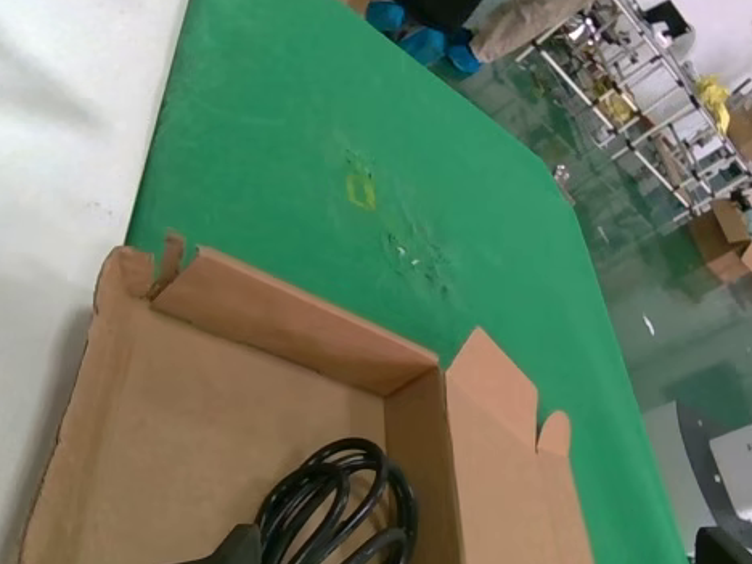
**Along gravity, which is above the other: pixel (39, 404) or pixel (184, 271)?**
pixel (184, 271)

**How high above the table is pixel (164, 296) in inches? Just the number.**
0.9

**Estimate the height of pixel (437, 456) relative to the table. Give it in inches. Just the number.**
1.7

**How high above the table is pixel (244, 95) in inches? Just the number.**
0.0

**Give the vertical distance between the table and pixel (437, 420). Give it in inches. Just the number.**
1.8

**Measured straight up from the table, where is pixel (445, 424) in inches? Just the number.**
2.0

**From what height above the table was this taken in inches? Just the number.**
11.7

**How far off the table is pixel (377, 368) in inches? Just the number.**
1.1

